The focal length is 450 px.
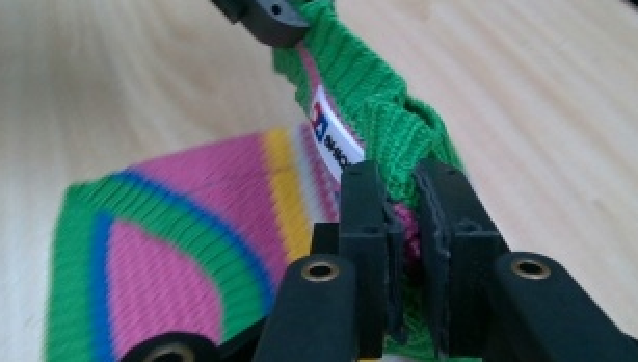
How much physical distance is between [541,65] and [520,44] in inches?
0.94

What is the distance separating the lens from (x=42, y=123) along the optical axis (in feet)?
0.824

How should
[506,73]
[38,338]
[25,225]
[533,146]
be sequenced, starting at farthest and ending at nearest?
[506,73] → [533,146] → [25,225] → [38,338]

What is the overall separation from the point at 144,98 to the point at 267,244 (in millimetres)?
121

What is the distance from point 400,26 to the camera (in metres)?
0.317

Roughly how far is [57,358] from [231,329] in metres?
0.064

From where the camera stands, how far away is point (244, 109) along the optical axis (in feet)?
0.860

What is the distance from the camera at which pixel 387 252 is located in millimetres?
78

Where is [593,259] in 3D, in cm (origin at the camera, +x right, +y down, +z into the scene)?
(13.5, 3.9, 21.1)

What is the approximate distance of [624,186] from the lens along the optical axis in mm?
239

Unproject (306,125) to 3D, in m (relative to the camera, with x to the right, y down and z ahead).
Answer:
(-0.006, -0.031, 0.254)

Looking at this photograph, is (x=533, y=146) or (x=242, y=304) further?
(x=533, y=146)

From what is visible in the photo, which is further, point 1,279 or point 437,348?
point 1,279

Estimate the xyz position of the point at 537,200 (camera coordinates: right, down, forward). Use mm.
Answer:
(116, 11, 231)

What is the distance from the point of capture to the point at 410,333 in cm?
9.5

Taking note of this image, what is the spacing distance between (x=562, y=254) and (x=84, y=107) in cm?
26.4

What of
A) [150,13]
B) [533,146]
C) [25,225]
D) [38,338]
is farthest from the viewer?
[150,13]

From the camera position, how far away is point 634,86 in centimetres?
28.9

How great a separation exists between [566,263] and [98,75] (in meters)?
0.276

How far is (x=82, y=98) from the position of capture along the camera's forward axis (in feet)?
0.862

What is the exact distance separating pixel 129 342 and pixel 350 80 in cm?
13.2

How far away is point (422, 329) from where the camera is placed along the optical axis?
0.095 m

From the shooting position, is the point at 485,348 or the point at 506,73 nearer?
the point at 485,348
